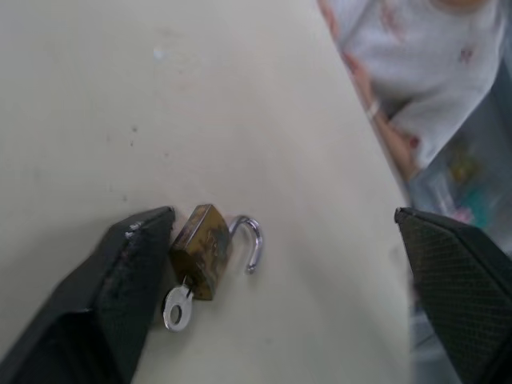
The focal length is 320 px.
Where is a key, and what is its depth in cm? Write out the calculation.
Pixel: (178, 308)
Opposite edges: (175, 331), (179, 285)
Apparent size = sqrt((179 - 175)^2 + (331 - 285)^2) = 46 px
Physical size: about 1.2 cm
Depth = focal length * physical size / apparent size = 320 * 1.2 / 46 = 8.3 cm
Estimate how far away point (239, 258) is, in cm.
12.3
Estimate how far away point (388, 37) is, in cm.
68.7
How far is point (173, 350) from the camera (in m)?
0.089
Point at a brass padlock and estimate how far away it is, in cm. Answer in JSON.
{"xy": [201, 250], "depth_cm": 10.0}
